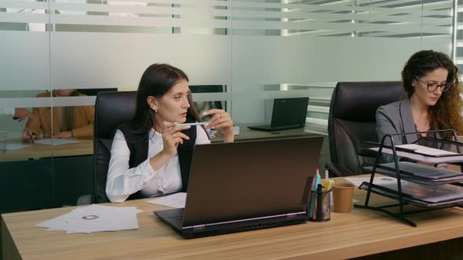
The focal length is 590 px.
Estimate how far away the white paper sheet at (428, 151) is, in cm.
184.6
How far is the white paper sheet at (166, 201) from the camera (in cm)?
201.6
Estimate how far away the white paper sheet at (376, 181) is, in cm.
231.6
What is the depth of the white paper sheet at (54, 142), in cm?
322.9
